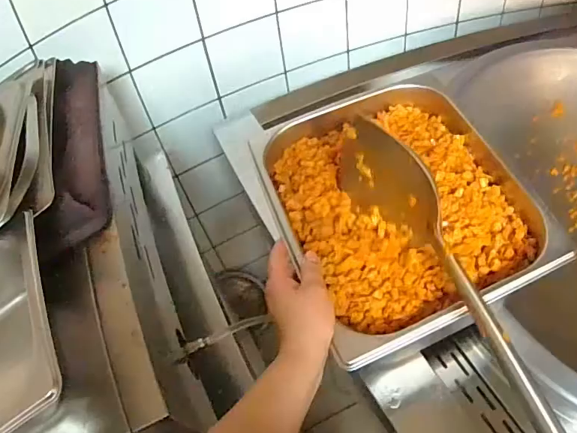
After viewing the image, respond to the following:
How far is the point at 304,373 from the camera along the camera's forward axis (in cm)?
36.9

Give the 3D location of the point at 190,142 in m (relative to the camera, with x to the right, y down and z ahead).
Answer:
(-0.223, -0.166, 1.011)

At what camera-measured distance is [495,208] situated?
1.535 feet

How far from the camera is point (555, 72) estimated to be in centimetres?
83.6

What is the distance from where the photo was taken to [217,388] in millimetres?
558

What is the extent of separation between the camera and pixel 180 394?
398 millimetres

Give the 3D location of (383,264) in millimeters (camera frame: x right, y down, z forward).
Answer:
(95, 48, 452)

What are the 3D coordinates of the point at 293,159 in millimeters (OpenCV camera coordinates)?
(4, -71, 578)

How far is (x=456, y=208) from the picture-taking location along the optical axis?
458 mm

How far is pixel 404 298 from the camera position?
42.9cm

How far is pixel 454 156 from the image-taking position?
0.506 meters

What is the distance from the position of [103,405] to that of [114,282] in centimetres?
10.1

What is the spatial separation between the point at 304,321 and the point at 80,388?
20.0 cm

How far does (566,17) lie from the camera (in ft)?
3.405
